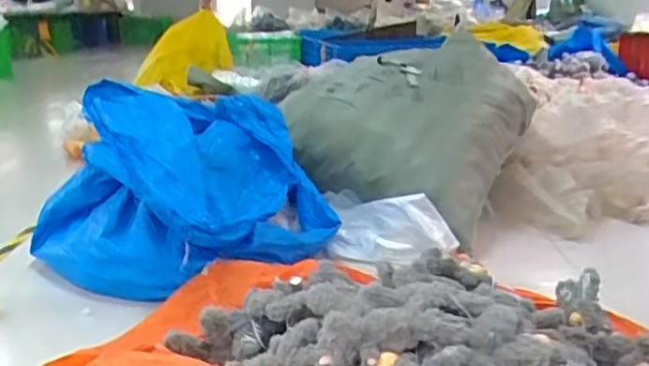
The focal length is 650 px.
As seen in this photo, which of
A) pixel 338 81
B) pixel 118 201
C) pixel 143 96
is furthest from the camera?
pixel 338 81

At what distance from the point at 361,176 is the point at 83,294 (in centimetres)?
87.5

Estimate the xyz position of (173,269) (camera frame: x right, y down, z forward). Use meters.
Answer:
(-0.385, 0.221, 1.662)

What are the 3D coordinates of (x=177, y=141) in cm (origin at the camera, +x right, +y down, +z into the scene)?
(-39.0, -11.1, 173.7)

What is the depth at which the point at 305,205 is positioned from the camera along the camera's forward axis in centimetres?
188.1

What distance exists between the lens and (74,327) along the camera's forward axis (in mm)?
1692

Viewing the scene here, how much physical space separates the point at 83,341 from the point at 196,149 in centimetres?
57.7

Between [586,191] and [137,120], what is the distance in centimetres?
148.4

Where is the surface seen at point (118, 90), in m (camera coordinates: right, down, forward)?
(-0.612, -0.274, 1.941)

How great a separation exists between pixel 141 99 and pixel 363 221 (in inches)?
29.19

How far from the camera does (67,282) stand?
1.784m

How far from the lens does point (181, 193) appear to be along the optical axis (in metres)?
1.623

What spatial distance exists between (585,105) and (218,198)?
67.21 inches

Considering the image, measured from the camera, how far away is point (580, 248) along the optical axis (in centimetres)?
210.5

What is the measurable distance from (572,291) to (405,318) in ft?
2.039

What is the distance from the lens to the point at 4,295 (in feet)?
5.479

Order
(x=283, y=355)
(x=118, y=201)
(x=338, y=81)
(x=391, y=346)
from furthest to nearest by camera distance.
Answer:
1. (x=338, y=81)
2. (x=118, y=201)
3. (x=283, y=355)
4. (x=391, y=346)

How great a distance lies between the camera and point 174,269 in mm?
1663

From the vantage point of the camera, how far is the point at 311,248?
69.68 inches

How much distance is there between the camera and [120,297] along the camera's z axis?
1.737 metres

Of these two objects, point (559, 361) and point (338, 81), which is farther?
point (338, 81)

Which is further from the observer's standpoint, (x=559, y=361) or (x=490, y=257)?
(x=490, y=257)
